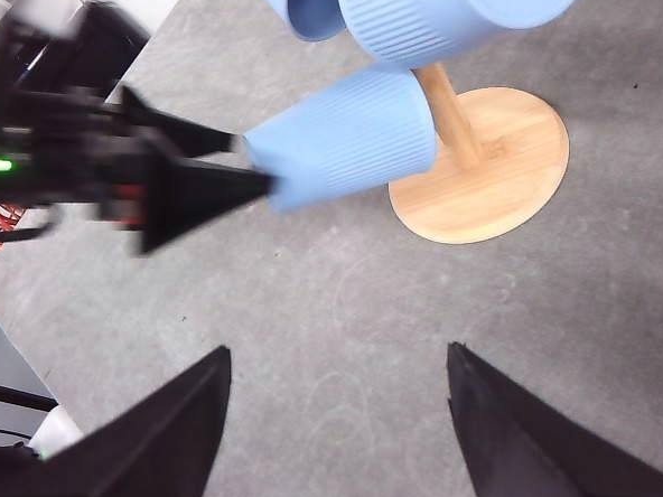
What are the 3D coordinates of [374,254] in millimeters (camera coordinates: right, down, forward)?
(38, 5, 444)

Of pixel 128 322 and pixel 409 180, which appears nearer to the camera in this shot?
pixel 409 180

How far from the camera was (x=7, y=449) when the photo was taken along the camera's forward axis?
53.1 cm

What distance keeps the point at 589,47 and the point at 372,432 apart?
1.183ft

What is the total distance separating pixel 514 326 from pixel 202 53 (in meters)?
0.64

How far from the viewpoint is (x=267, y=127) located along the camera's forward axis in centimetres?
34.1

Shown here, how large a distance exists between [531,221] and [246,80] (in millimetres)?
449

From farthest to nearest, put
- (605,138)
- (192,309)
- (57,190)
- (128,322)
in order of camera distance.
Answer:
(128,322)
(192,309)
(605,138)
(57,190)

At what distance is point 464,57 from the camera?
49.3cm

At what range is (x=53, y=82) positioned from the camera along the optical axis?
1507 mm

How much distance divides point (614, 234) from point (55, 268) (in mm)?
682

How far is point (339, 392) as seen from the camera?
40.1 centimetres

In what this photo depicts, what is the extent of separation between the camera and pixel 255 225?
1.776ft

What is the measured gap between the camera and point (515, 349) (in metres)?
0.35

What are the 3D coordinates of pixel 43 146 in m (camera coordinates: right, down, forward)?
(-0.157, -0.056, 0.278)

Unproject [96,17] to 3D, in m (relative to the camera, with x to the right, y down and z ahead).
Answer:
(-0.710, -0.700, 1.537)

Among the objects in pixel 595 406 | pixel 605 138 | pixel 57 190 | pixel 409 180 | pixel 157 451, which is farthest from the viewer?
pixel 409 180

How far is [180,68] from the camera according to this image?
0.79 metres

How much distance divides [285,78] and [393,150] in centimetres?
38.1

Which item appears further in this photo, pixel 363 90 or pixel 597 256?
pixel 597 256

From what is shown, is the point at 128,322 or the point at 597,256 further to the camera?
the point at 128,322

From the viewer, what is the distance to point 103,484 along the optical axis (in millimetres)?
70

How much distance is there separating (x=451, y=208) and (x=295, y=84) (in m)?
0.30
